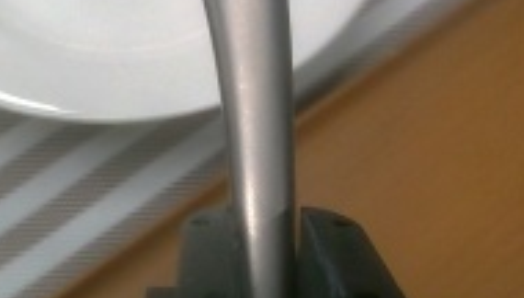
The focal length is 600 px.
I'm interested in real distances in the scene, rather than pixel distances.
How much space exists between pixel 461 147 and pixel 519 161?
0.074ft

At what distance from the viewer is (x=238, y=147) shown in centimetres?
9.6

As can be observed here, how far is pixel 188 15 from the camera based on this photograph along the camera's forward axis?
0.814ft

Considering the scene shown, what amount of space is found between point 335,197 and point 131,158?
0.254ft

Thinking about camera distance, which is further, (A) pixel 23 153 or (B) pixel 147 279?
(A) pixel 23 153

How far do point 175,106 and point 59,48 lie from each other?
0.06 meters

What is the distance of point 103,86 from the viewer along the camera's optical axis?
0.21m

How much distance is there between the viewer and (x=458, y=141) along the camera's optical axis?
0.24 meters

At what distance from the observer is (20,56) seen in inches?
8.35

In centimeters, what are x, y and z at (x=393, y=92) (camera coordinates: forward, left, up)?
(24.5, -5.1, 2.1)

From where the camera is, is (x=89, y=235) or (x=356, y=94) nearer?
(x=89, y=235)

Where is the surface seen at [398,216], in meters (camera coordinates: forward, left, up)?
(0.222, -0.049, -0.025)

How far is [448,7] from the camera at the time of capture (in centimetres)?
27.3

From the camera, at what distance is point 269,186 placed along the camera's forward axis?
93 millimetres

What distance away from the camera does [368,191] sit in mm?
225

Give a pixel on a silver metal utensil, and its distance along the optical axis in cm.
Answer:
(246,67), 9.8 cm

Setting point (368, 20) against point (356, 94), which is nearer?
point (356, 94)

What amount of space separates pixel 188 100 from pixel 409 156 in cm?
8.8
